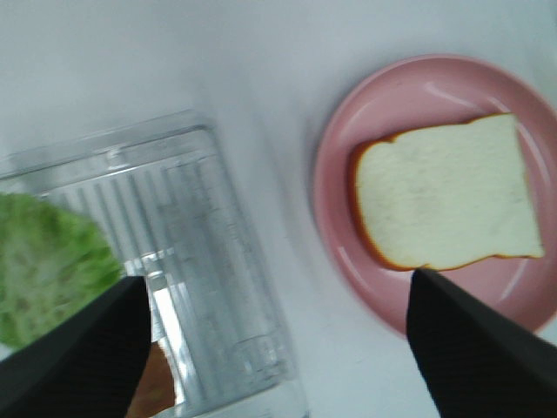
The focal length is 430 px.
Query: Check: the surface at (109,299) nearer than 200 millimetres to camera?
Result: yep
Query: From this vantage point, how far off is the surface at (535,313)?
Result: It's 309 millimetres away.
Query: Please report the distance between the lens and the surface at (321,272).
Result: Roughly 310 millimetres.
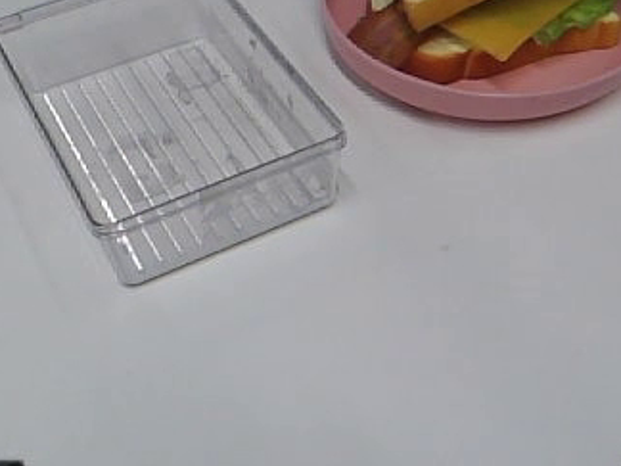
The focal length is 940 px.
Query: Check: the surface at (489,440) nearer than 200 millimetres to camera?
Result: nope
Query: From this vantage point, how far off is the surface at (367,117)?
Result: It's 550 millimetres away.
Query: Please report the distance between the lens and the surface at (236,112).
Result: Roughly 557 millimetres.
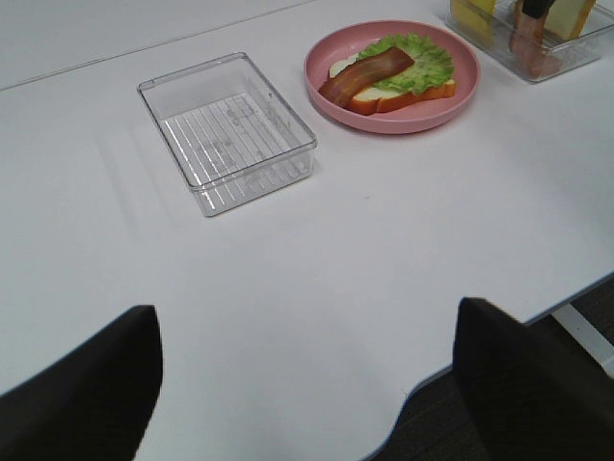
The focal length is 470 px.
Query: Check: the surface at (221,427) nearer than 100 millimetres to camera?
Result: nope
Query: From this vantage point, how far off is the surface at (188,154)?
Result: It's 526 millimetres away.
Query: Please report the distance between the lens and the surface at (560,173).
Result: Roughly 490 millimetres.
